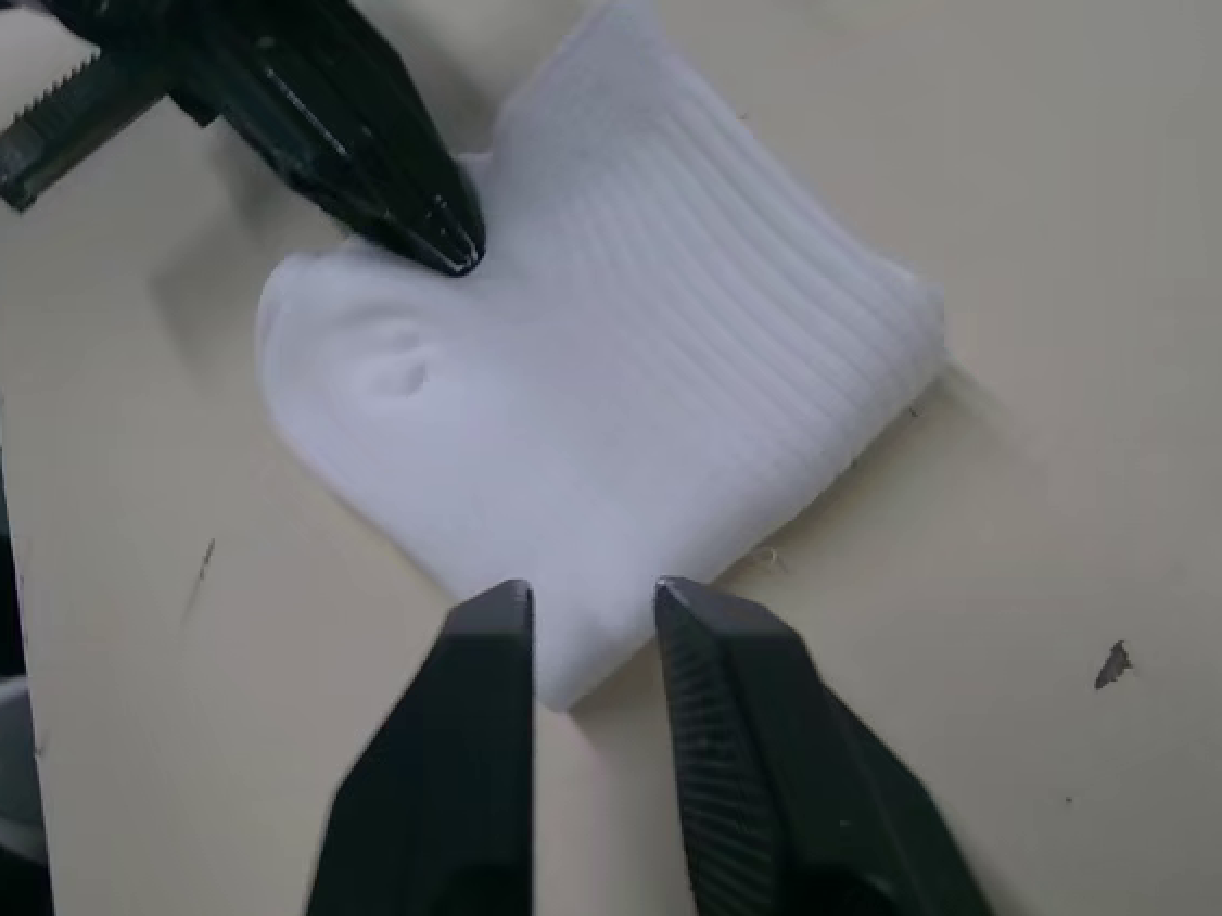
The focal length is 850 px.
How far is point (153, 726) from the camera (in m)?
0.15
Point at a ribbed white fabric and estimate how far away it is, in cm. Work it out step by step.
Location: (593, 417)
Endpoints: (392, 537), (773, 159)
Size in the image = √((773 - 392)² + (537 - 159)²) = 537 px
True size ≈ 8.9 cm
Depth = focal length · true size / size in the image = 850 · 8.9 / 537 = 14.1 cm
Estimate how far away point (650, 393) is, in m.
0.14
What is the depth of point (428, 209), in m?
0.16
